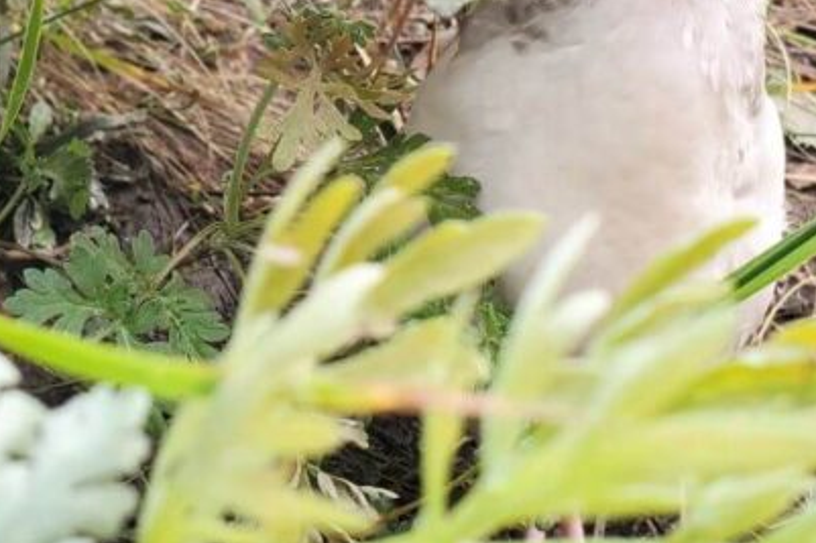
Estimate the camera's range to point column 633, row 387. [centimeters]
About 22.7 centimeters.
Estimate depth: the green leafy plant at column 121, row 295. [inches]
I'd estimate 17.4 inches.
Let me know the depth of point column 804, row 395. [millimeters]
I'd estimate 239 millimeters.
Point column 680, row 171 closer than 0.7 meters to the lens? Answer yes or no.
Yes.
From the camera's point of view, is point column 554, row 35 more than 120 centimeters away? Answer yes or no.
No.
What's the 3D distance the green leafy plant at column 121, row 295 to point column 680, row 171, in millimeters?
roughly 124 millimeters
